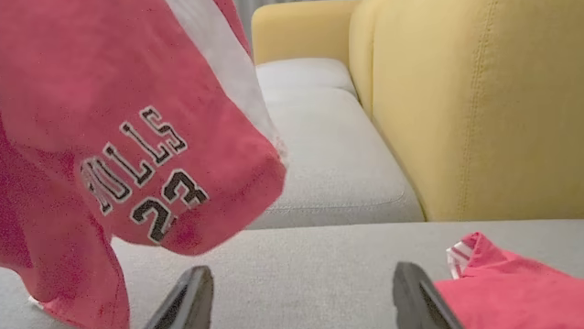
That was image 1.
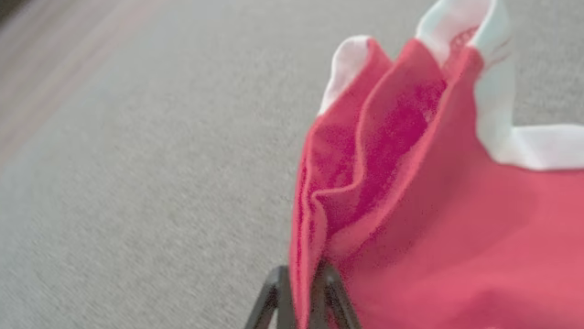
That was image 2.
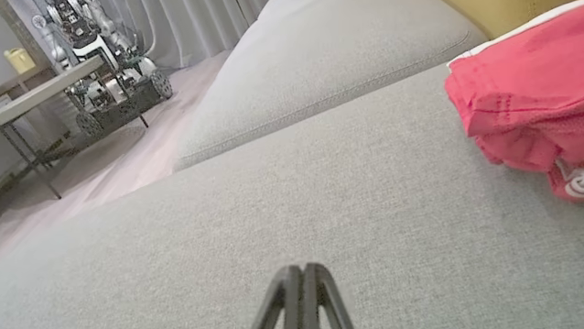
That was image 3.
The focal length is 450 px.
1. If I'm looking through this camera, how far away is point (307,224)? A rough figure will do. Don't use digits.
three hundred twenty-five millimetres
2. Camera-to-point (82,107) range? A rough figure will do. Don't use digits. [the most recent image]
three thousand one hundred seventy-four millimetres
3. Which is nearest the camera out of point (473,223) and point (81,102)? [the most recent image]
point (473,223)
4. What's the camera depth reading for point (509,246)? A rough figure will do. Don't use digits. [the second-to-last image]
one hundred thirty-seven millimetres
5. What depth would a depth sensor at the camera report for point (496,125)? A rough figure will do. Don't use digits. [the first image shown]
five hundred seventy-five millimetres
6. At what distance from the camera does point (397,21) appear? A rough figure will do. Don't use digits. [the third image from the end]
one thousand ninety-nine millimetres
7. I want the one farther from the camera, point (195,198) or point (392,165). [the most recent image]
point (195,198)
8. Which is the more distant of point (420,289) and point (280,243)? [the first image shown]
point (280,243)
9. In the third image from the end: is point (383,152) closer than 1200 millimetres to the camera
yes
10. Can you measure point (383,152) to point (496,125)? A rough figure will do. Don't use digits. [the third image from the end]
three hundred twenty-seven millimetres
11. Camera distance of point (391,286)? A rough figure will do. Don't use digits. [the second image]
one hundred thirty-one millimetres
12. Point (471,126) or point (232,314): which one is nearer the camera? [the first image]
point (232,314)
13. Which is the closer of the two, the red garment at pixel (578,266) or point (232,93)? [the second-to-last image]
the red garment at pixel (578,266)
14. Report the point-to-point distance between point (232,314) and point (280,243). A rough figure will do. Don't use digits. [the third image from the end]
one hundred twenty-five millimetres
